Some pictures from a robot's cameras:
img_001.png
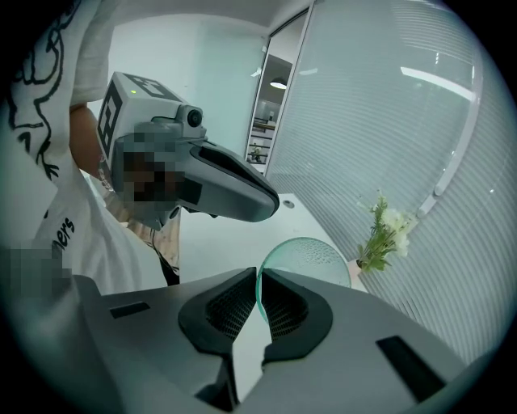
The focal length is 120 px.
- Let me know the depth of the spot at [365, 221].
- 43.3 centimetres
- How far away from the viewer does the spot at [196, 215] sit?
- 45.6 centimetres
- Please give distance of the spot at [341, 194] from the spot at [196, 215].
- 67.7 centimetres
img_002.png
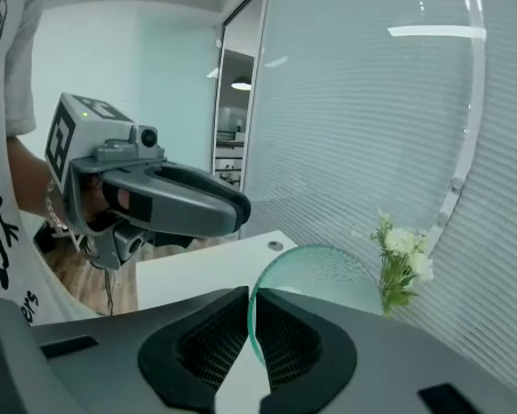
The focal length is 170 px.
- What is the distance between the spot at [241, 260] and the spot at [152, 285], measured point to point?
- 30.2 centimetres
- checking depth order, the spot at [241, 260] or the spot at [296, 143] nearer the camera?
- The spot at [241, 260]
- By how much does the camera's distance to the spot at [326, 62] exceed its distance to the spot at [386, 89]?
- 14.2 centimetres
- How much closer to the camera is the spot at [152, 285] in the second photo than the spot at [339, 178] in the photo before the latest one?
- 10.3 centimetres
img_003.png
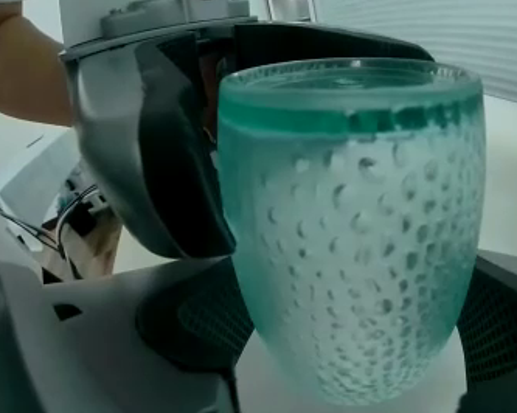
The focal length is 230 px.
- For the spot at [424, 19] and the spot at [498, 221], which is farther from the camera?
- The spot at [424, 19]
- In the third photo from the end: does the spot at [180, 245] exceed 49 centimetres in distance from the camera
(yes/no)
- No
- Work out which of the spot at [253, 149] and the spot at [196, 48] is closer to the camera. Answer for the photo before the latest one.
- The spot at [253, 149]
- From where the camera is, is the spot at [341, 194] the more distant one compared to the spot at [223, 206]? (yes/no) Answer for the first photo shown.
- Yes
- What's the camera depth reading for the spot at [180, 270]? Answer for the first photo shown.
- 29.1 centimetres
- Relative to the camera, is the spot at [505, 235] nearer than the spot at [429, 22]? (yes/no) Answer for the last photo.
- Yes
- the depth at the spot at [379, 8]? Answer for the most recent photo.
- 45.5 centimetres
